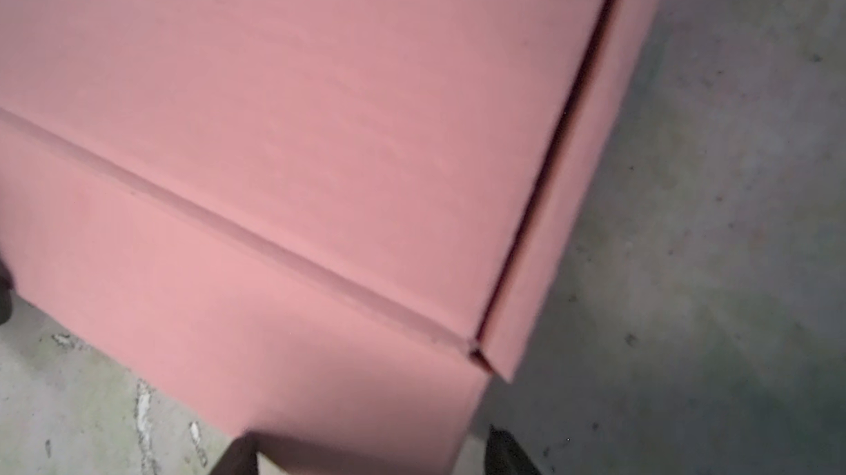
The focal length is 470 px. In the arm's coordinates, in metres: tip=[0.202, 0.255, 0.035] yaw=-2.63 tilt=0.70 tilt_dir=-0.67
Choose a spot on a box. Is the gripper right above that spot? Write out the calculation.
Box: at (301, 9)
Spot straight below the gripper: (360, 459)
Gap right in the picture ≈ -0.005 m
Gap up in the picture ≈ 0.082 m
Picture right, in the arm's axes = (cos(yaw), sin(yaw)) = (cos(-2.63), sin(-2.63)) = (-0.872, -0.490)
Picture up, in the arm's axes = (-sin(yaw), cos(yaw)) = (0.490, -0.872)
Move = gap right × picture right + gap up × picture up = -0.005 × (-0.872, -0.490) + 0.082 × (0.490, -0.872) = (0.045, -0.069) m
Goal = tip + move = (0.202, 0.255) + (0.045, -0.069) = (0.247, 0.186) m
Distance to move = √(0.045² + (-0.069)²) = 0.082 m
Lined up (within 0.02 m)? 0.082 ≥ 0.02, so no
